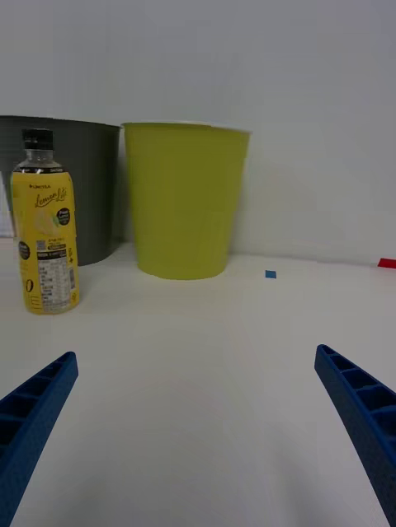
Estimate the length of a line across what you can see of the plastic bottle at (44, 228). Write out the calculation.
Actual size ~ 20.4 cm
Edges: (36, 129), (52, 314)
Apparent size = sqrt((52 - 36)**2 + (314 - 129)**2) = 186 px
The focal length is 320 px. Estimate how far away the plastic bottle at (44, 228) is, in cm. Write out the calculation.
Distance = focal length * actual size / apparent size = 320 * 20.4 / 186 = 35.1 cm
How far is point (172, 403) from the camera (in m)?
0.26
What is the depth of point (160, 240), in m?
0.50
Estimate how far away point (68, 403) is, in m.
0.26
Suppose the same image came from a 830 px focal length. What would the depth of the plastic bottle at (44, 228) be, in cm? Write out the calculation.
Distance = focal length * actual size / apparent size = 830 * 20.4 / 186 = 91.0 cm
